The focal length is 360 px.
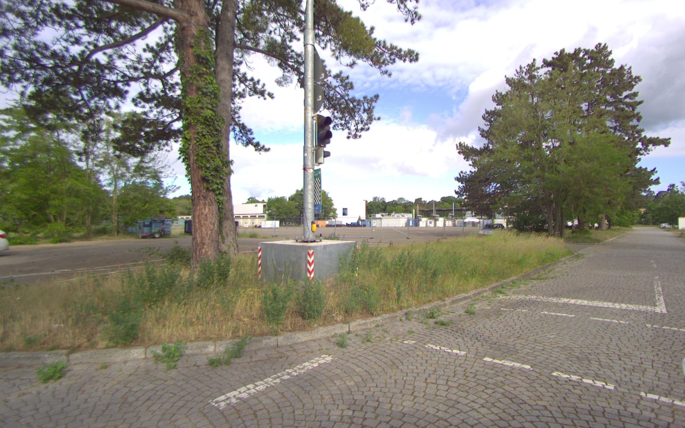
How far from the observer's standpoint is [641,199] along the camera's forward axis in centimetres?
6196

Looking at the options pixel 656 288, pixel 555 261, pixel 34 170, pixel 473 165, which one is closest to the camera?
pixel 656 288

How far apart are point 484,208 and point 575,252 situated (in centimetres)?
2193

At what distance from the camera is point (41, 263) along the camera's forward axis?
39.8 feet

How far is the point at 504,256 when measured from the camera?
11.9 m

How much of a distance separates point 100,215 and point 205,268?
25428 mm

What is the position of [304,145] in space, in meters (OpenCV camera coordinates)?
(-0.75, -1.30, 7.21)

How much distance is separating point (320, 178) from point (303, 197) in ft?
1.56

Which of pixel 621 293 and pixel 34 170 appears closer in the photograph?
pixel 621 293

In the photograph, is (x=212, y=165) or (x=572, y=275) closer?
(x=212, y=165)

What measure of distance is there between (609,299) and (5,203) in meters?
30.1

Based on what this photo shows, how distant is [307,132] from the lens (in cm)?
724

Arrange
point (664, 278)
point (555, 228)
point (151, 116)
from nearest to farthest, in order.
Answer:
point (664, 278)
point (151, 116)
point (555, 228)

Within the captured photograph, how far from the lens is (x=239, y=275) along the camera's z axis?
6.82 m

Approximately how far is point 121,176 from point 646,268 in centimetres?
3117

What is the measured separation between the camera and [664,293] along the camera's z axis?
24.7ft

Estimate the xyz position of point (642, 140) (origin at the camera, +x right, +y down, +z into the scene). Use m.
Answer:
(29.80, -7.01, 35.98)

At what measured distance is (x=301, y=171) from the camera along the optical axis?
23.7 feet

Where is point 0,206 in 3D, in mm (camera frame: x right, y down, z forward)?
(-19543, -406, 21058)

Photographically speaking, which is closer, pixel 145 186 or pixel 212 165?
pixel 212 165

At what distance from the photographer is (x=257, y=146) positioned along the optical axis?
16647 mm

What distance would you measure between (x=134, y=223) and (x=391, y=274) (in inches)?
1226

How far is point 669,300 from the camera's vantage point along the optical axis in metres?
6.84
